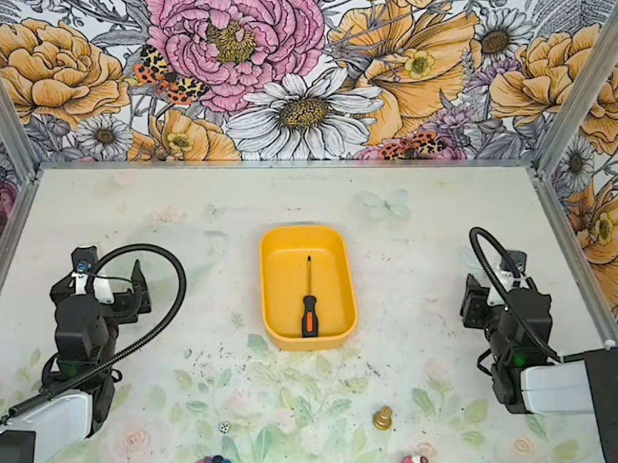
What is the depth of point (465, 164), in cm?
128.2
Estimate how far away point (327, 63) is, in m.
1.083
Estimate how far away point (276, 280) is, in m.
1.030
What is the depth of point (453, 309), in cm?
100.4
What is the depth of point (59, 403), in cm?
59.7
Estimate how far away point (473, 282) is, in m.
0.885
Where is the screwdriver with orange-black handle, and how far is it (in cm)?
(310, 328), 94.4 cm
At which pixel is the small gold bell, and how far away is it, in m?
(382, 420), 0.850 m
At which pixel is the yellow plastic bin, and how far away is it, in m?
(284, 267), 1.054 m
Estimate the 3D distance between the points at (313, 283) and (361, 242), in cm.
15.5
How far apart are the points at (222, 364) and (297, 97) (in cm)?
56.4
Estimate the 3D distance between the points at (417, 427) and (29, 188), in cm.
97.0
